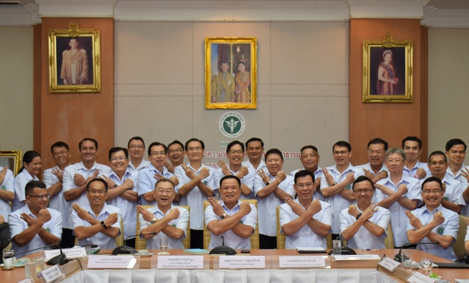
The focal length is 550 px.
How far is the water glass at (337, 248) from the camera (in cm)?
366.0
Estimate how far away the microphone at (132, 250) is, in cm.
384.6
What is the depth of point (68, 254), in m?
3.59
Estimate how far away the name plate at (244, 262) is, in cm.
344.5
